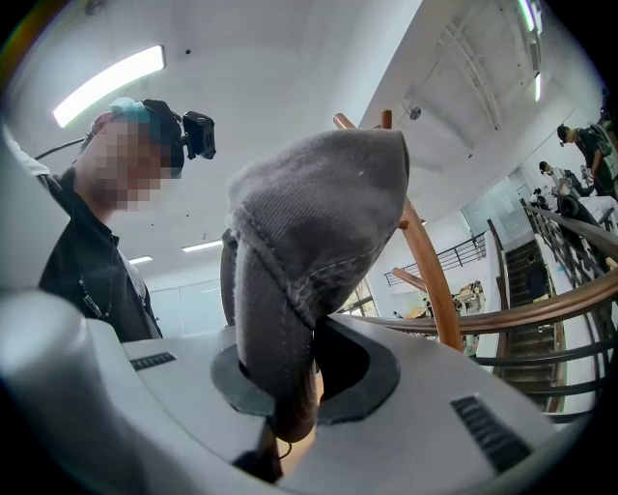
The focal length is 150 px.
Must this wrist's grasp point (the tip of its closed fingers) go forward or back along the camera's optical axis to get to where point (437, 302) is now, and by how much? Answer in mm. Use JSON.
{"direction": "forward", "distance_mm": 47}

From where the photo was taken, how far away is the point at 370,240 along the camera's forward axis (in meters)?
0.078

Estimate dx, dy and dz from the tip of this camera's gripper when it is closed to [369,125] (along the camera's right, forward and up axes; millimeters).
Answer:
(352, 562, 749)

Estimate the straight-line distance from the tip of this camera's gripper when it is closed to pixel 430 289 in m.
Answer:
0.184

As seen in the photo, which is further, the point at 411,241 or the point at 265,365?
the point at 411,241

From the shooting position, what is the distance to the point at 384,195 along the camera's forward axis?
0.259 ft

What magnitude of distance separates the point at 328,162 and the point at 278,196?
0.033 meters

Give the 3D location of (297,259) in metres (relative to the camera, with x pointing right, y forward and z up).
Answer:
(-0.005, 0.067, -0.006)

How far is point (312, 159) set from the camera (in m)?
0.070

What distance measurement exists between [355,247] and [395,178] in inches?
1.98

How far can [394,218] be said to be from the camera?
8.1 centimetres

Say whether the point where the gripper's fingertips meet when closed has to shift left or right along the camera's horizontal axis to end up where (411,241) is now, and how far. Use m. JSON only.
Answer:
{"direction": "right", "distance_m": 0.151}

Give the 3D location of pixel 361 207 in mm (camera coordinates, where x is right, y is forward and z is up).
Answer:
(28, 75, 21)

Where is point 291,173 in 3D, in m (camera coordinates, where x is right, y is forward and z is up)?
(-0.009, 0.067, 0.035)

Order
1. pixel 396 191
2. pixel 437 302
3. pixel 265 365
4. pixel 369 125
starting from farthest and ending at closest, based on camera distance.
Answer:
1. pixel 369 125
2. pixel 437 302
3. pixel 396 191
4. pixel 265 365

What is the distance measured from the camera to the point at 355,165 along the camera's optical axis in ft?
0.238

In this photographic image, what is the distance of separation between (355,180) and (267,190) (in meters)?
0.046

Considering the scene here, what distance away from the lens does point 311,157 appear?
0.070 meters

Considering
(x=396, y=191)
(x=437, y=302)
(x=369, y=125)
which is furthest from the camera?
(x=369, y=125)

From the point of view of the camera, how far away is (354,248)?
0.250 ft

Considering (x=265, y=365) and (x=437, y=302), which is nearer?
(x=265, y=365)

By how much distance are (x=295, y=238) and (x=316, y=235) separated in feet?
0.033

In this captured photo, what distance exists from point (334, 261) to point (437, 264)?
7.48 inches

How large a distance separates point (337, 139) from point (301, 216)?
5.0 cm

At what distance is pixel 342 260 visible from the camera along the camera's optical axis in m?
0.076

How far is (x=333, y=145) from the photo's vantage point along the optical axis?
2.77 inches

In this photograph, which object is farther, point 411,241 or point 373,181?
point 411,241
